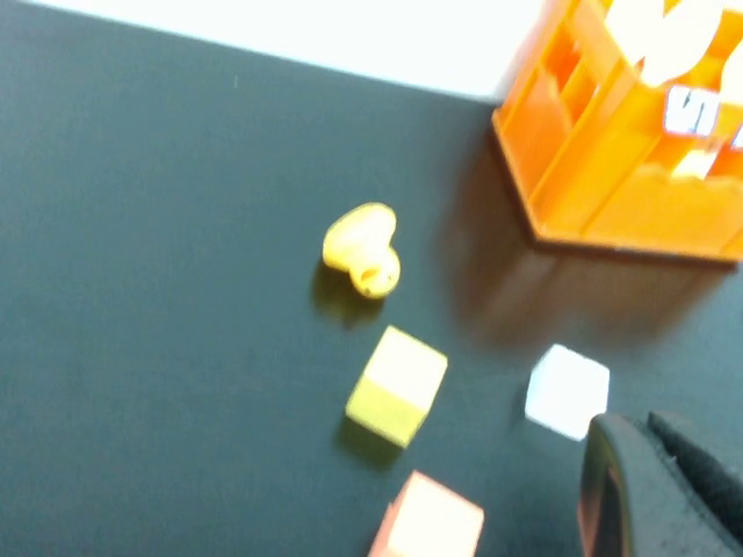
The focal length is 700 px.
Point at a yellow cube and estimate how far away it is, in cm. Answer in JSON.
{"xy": [390, 400], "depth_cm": 35.1}
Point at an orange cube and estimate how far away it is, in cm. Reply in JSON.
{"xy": [430, 521], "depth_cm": 30.2}
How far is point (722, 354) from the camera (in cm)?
49.6
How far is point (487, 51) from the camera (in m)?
0.584
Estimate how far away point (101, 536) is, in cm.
29.9
